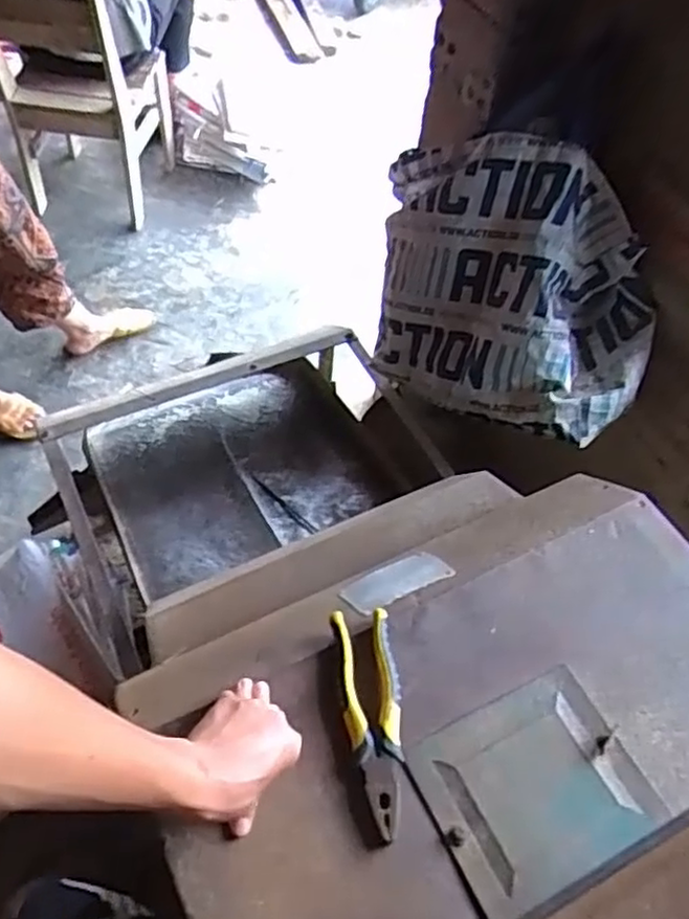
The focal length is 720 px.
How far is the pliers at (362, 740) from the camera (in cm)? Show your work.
Opposite edges: (372, 620), (398, 824)
True size across the line of sight ≈ 18.1 cm
Size in pixels = sqrt((398 - 372)^2 + (824 - 620)^2) = 206 px
Depth = focal length * true size / size in pixels = 720 * 18.1 / 206 = 63.3 cm
